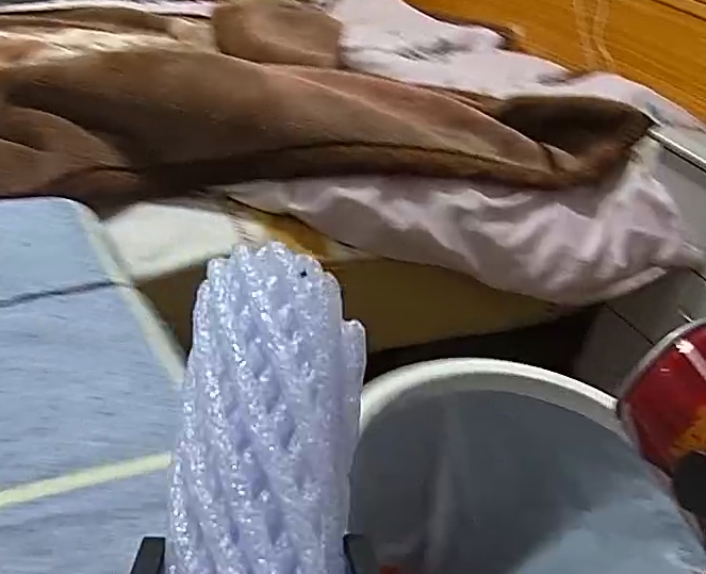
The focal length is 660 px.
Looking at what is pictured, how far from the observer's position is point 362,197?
0.734m

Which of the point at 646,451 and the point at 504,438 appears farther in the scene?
the point at 504,438

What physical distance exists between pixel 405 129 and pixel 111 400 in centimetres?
57.0

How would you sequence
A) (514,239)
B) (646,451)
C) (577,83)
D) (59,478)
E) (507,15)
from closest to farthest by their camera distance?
(646,451)
(59,478)
(514,239)
(577,83)
(507,15)

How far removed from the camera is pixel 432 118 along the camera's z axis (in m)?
0.839

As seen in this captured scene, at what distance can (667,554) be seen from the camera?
1.054 ft

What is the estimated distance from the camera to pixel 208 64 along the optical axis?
0.720 m

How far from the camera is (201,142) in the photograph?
0.711 m

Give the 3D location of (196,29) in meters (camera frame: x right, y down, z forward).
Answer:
(-0.310, -0.557, 1.297)

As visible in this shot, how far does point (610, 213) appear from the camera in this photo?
2.829 feet

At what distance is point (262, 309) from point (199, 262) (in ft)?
1.822

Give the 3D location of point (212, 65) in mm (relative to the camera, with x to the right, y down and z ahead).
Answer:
(-154, -261, 722)

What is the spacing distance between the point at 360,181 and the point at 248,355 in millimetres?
638

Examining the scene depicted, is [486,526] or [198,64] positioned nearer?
[486,526]

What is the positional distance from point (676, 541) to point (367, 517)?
7.22 inches

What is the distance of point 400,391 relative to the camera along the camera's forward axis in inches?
13.28

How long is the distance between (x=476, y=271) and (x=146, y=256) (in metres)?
0.389

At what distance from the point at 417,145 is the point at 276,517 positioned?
2.336ft

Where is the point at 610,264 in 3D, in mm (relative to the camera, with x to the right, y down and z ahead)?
(347, -39, 840)

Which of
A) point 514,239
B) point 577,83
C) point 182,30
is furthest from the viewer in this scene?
point 182,30

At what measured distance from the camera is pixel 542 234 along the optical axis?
0.814 metres

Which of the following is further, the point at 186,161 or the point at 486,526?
the point at 186,161

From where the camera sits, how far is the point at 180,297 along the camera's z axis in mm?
661
